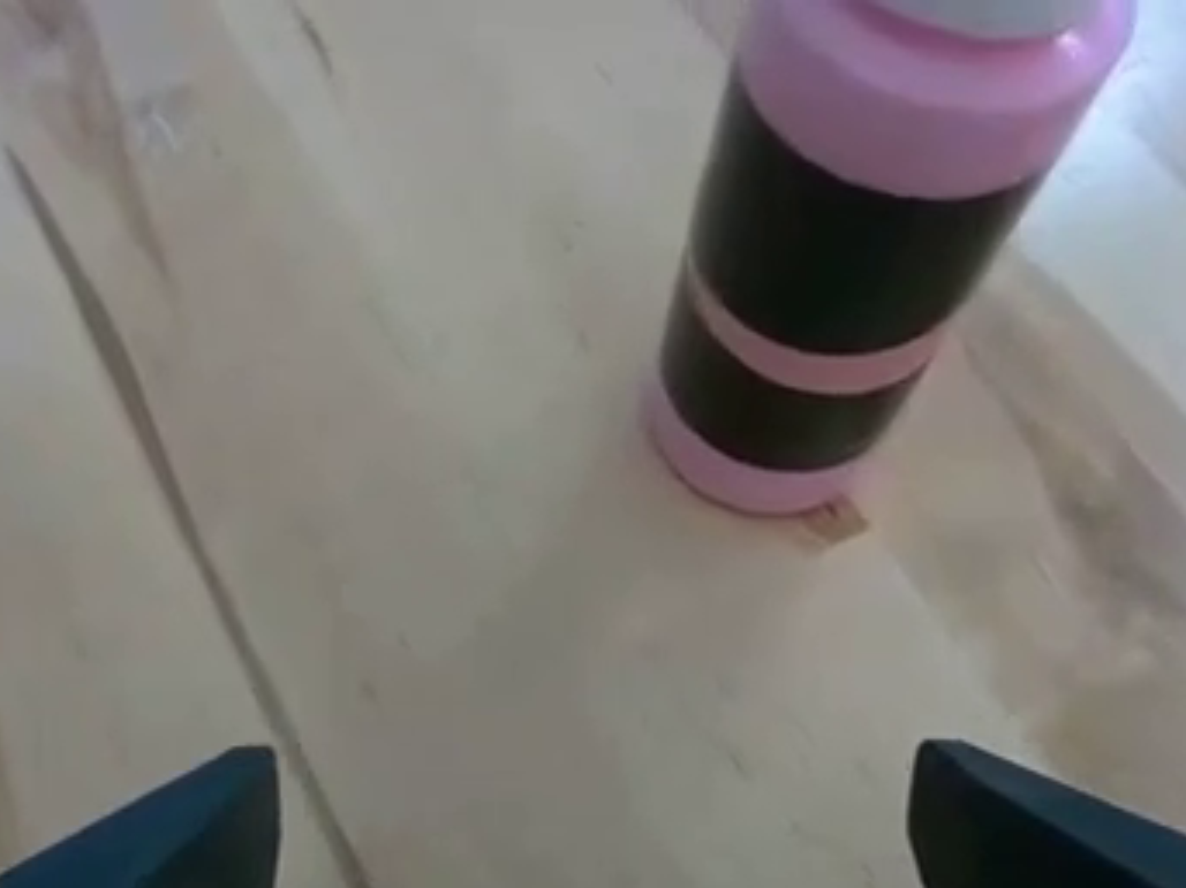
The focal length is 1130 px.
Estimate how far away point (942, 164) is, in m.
0.100
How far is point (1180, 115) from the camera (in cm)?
19.8
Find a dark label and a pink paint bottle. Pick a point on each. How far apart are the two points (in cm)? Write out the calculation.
Dark label: pixel (835, 260), depth: about 11.3 cm
Pink paint bottle: pixel (911, 98), depth: about 9.5 cm
Offset in the image plane: about 0.9 cm
Depth offset = 11.3 - 9.5 = 1.8 cm
Distance = sqrt(offset in the image plane^2 + depth offset^2) = sqrt(0.9^2 + 1.8^2) = 2.0 cm
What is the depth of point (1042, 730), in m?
0.150
